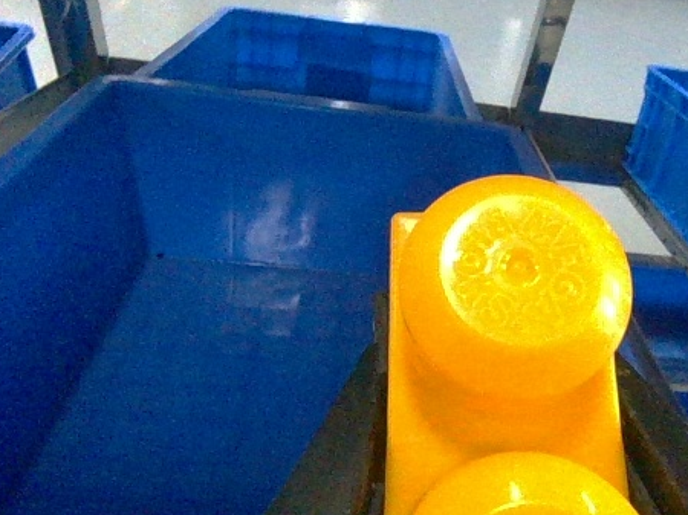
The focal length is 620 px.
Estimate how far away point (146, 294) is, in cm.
53.2
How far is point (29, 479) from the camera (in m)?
0.38
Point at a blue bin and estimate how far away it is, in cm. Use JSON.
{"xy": [242, 49], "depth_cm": 92.2}
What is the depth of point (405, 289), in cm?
7.0
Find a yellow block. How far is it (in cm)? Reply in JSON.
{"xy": [511, 277], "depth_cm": 6.8}
